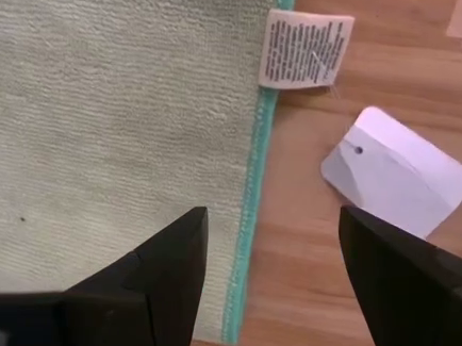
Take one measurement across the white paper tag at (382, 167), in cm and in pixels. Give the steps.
Physical size ≈ 5.2 cm
Opposite edges: (341, 139), (450, 213)
Size in the image = √((450 - 341)² + (213 - 139)²) = 132 px
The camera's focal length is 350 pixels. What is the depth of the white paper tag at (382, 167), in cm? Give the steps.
Distance = focal length × physical size / size in the image = 350 × 5.2 / 132 = 13.8 cm
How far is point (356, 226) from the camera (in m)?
0.092
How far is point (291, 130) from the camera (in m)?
0.135
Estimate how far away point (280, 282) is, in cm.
15.7
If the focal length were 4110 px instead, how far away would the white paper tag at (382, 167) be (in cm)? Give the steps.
Distance = focal length × physical size / size in the image = 4110 × 5.2 / 132 = 161.9 cm
